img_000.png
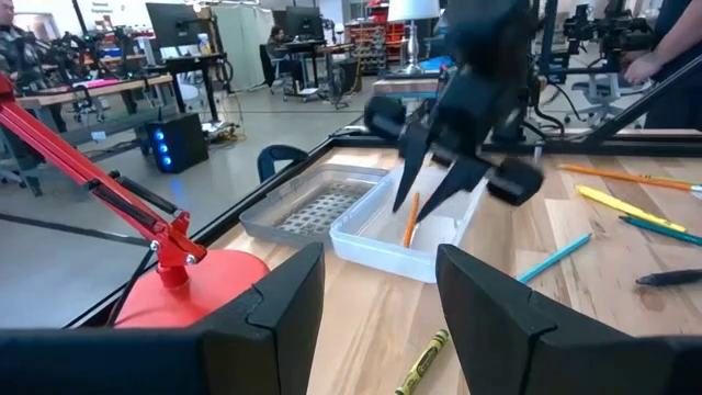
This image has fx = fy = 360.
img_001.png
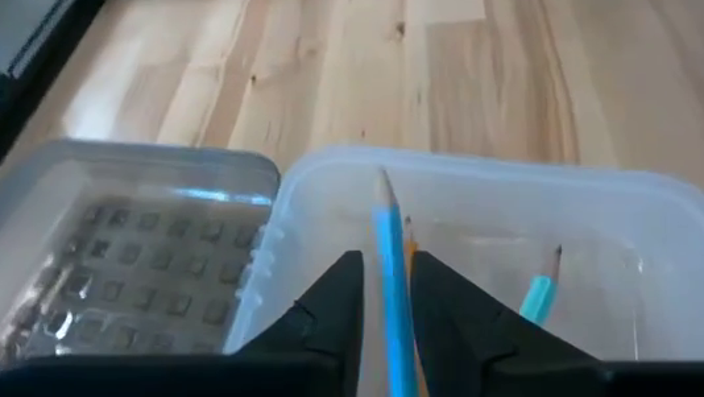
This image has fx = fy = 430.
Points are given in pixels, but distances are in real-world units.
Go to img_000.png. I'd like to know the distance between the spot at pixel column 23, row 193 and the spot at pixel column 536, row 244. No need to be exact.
roughly 4.7 metres
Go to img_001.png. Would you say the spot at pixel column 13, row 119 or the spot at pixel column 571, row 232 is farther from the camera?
The farther one is the spot at pixel column 13, row 119.
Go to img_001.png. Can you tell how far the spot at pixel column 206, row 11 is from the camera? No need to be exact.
About 0.3 metres.
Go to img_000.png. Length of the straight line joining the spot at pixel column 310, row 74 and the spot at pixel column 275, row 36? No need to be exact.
The distance is about 0.7 metres.
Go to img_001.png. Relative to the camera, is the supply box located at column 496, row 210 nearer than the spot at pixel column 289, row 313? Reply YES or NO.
NO
